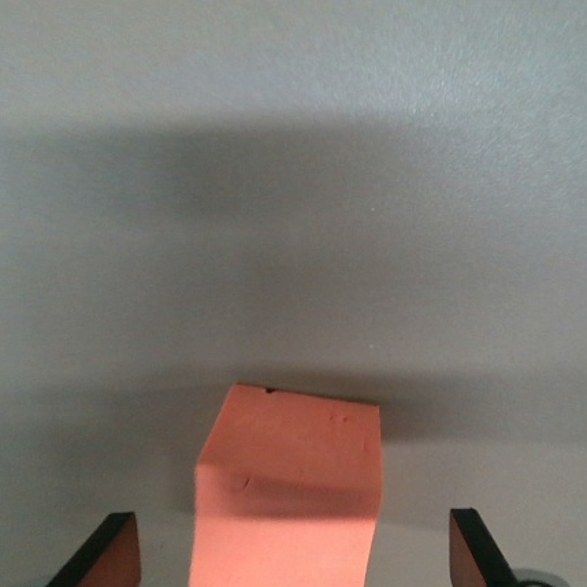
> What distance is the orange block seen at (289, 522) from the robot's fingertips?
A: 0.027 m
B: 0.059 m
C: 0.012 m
C
